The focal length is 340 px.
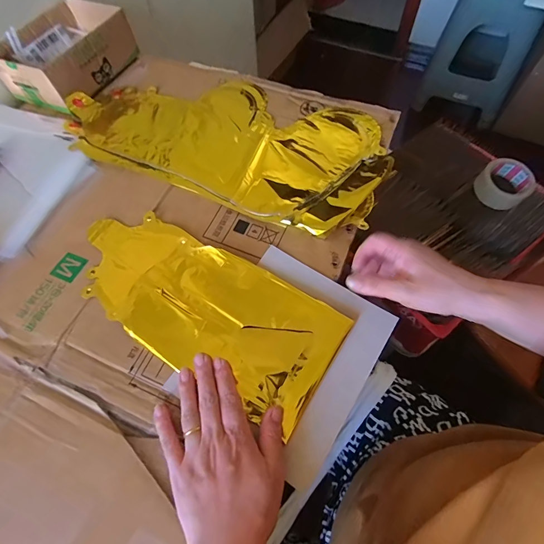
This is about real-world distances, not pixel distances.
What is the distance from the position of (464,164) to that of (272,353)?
0.760 meters

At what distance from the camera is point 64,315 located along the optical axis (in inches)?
14.59

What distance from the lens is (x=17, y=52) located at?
53.1 cm

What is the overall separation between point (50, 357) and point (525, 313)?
463 millimetres

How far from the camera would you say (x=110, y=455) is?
1.007 ft

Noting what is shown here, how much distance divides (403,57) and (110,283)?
2.203 m

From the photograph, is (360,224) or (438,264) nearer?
(438,264)

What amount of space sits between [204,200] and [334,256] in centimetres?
18.0

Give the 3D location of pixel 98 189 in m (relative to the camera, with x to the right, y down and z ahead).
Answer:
(-0.233, -0.111, 0.450)

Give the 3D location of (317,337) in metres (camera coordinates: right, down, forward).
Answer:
(0.048, 0.069, 0.352)

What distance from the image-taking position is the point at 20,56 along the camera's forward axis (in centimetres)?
53.5

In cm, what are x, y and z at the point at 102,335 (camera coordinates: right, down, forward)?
(-18.1, 6.8, 35.9)

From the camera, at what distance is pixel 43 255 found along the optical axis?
0.411m

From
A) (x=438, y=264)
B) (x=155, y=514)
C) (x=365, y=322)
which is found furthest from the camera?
(x=365, y=322)

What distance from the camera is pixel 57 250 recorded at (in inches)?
16.27

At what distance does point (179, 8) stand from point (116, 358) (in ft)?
4.809

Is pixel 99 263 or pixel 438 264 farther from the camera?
pixel 99 263

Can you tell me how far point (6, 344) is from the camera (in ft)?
1.181

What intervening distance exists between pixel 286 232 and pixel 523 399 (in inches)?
25.11

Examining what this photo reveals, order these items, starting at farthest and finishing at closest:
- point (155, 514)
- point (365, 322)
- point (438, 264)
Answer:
point (365, 322) > point (438, 264) > point (155, 514)

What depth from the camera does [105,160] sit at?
473 mm

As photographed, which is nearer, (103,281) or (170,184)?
(103,281)

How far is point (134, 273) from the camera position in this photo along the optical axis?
38.4 centimetres
